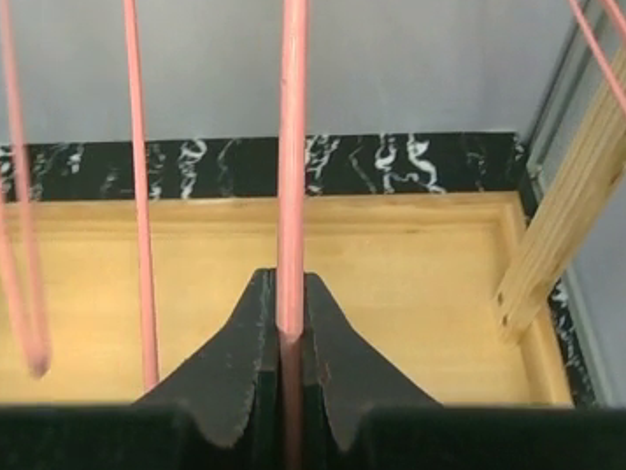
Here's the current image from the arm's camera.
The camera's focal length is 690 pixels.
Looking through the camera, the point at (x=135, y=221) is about 69 centimeters away.
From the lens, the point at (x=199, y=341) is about 64 centimeters away.
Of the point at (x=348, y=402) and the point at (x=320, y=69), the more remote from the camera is the point at (x=320, y=69).
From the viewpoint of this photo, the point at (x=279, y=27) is 66 centimeters away.
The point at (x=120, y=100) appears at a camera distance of 74 centimeters.
